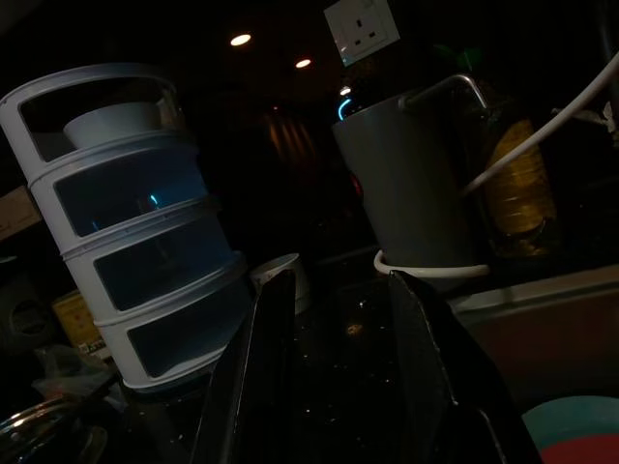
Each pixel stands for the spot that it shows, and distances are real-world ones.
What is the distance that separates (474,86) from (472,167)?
0.185 metres

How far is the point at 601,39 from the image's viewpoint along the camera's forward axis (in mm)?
410

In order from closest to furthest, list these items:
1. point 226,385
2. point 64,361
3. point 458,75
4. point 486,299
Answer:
point 226,385 < point 458,75 < point 486,299 < point 64,361

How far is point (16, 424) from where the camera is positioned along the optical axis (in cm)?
41.8

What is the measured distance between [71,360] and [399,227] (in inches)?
24.54

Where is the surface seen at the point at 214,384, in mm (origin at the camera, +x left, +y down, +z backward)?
(17, 28, -68)

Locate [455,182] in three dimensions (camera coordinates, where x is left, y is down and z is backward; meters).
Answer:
(-0.172, -0.049, -0.462)

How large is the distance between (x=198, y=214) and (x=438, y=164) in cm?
31.8

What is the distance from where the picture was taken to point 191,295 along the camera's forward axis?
500 mm

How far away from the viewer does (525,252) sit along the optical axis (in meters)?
0.482

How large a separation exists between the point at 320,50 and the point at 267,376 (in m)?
0.560

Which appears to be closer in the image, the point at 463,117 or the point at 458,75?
the point at 458,75

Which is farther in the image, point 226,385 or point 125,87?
point 125,87

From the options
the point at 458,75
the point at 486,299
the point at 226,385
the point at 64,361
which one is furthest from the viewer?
the point at 64,361

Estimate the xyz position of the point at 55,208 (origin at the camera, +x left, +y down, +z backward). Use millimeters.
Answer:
(323, -19, -486)

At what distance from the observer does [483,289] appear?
18.08 inches

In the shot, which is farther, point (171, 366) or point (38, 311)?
point (38, 311)

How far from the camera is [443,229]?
0.451 m

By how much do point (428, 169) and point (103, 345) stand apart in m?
0.670

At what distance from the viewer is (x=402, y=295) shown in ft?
0.311

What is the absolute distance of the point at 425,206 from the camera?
1.464 ft

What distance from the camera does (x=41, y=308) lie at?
713 mm

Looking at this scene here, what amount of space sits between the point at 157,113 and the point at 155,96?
2.7 centimetres
